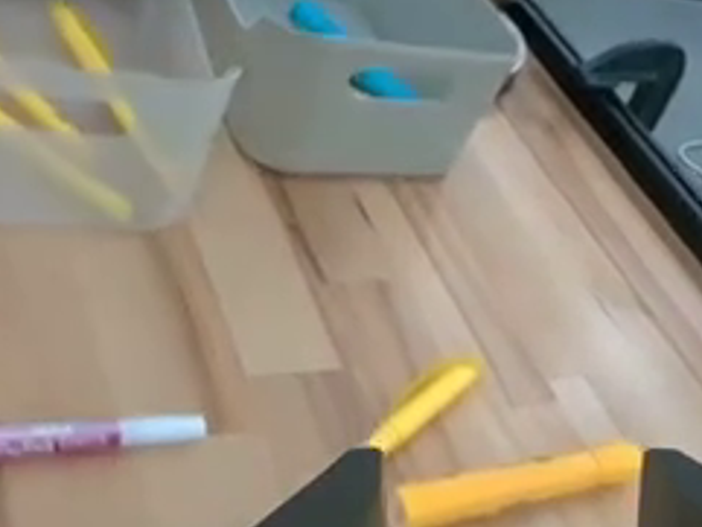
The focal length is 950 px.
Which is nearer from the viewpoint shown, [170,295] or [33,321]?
[33,321]

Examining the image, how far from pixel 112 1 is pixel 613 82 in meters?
0.320

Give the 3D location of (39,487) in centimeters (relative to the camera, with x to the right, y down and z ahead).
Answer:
(-10.1, 7.4, 31.4)

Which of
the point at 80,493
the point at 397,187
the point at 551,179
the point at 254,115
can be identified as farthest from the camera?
the point at 551,179

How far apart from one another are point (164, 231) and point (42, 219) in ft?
0.166

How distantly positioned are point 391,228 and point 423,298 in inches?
1.90

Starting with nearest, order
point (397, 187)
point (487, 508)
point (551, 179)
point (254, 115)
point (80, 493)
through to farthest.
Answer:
point (80, 493)
point (487, 508)
point (254, 115)
point (397, 187)
point (551, 179)

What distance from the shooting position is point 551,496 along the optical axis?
0.366 m

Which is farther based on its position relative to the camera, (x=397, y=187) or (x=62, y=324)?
(x=397, y=187)

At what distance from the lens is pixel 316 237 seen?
0.452 meters

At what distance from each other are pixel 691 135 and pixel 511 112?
7.229 feet

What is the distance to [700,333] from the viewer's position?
0.486 meters

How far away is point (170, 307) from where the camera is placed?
0.391 meters

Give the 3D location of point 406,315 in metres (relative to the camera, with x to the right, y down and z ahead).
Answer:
(0.026, 0.024, 0.430)

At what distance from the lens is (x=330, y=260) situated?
1.451 ft

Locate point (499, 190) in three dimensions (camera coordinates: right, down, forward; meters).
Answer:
(0.084, -0.041, 0.532)

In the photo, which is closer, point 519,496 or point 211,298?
point 519,496

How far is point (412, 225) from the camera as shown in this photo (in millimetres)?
482

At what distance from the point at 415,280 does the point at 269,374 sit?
0.101 meters

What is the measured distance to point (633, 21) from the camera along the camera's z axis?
3.106m

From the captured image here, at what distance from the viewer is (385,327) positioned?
0.419 metres

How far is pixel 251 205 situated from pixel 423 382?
4.88 inches

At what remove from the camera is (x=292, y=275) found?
1.403ft
